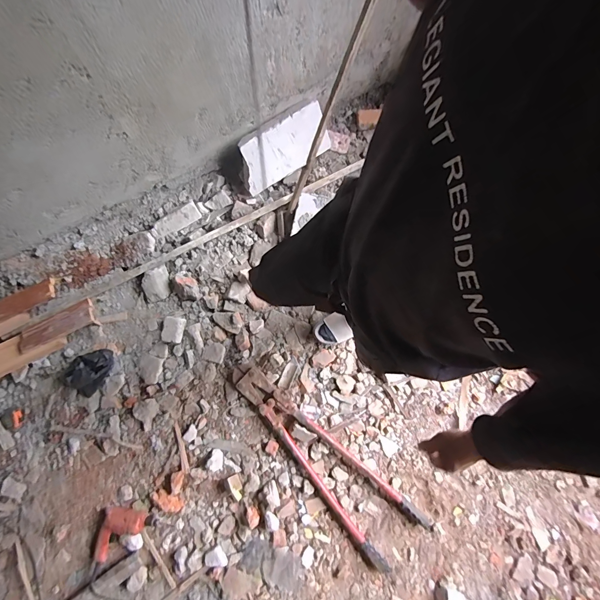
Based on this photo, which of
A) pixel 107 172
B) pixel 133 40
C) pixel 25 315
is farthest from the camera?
pixel 25 315

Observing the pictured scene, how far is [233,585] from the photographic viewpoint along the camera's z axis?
119.2cm

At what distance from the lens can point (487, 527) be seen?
4.073 ft

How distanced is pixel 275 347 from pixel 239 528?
2.152 feet

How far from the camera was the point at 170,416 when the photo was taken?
1.262m

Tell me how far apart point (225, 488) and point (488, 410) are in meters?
1.037

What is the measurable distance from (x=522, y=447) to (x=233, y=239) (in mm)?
1236

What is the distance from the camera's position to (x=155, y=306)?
1350 millimetres

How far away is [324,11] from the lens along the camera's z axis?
0.991 meters

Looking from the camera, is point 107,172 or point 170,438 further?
point 170,438

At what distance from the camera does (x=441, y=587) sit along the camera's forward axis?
119.8 cm

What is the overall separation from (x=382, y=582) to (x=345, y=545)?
17.0 centimetres

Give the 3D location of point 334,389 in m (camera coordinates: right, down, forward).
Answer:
(0.129, 0.340, 1.279)

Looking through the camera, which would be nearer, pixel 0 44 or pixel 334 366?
pixel 0 44

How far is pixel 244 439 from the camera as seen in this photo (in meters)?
1.263

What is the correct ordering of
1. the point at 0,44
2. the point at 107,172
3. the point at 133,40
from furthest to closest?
the point at 107,172, the point at 133,40, the point at 0,44

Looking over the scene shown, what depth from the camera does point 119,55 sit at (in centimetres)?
81.4

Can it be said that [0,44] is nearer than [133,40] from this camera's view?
Yes

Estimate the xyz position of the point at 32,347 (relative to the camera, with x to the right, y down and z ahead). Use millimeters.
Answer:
(-970, 171, 1208)

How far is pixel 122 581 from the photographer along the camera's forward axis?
116.8 cm

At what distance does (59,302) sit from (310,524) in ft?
4.142

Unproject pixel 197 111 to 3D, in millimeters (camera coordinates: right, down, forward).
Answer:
(-337, -619, 1085)

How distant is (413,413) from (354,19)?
1385 mm
